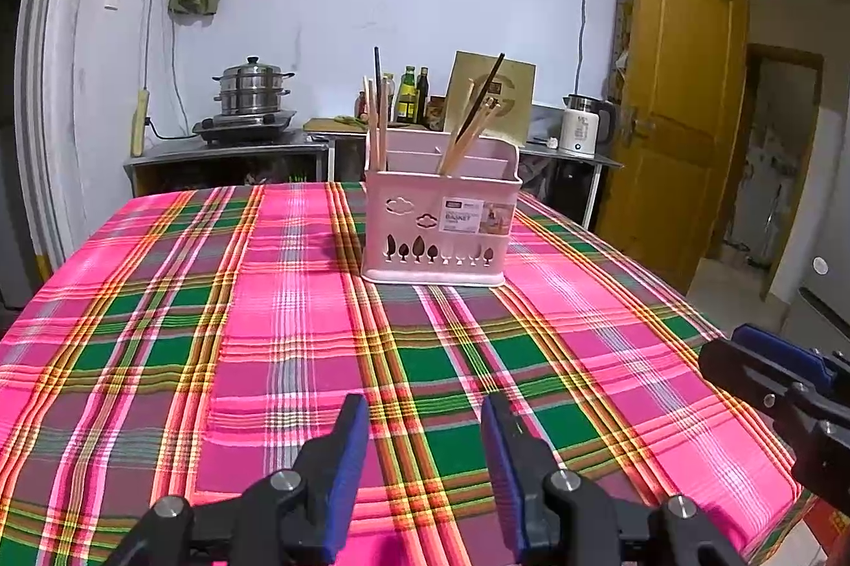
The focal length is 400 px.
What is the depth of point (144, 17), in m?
0.845
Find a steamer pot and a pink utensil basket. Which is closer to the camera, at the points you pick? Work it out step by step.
Steamer pot: at (252, 90), depth ≈ 115.2 cm
Pink utensil basket: at (440, 229), depth ≈ 36.6 cm
Compare the depths: 36.6 < 115.2
Closer to the camera: pink utensil basket
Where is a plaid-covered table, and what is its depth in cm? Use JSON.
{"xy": [274, 349], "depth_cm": 28.0}
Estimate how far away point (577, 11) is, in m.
1.400
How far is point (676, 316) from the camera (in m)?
0.376
